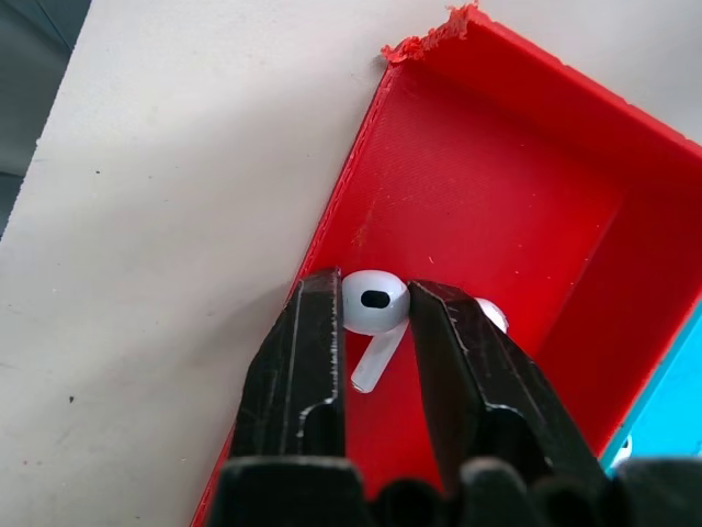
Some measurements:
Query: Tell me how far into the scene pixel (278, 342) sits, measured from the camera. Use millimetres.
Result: Estimated at 73 mm.
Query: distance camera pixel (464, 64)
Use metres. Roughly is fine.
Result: Somewhere near 0.08 m.
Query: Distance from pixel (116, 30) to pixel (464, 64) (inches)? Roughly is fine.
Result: Roughly 3 in in a straight line.
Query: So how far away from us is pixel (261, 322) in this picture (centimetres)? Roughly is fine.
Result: 11 cm from the camera.
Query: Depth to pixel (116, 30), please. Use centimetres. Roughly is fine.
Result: Estimated at 9 cm.
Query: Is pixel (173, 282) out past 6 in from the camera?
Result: No
